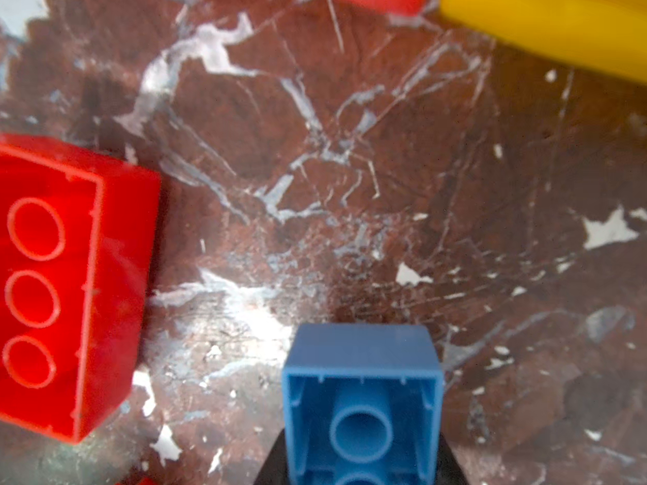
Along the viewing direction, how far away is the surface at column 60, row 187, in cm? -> around 8.6 cm
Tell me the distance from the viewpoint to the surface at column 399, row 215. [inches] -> around 3.5 in
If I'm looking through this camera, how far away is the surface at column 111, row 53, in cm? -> around 9.4 cm
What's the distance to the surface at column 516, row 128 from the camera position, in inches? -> around 3.1 in
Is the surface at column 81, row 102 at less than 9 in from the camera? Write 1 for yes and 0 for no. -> 1
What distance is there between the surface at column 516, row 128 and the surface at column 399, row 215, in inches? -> around 1.3 in
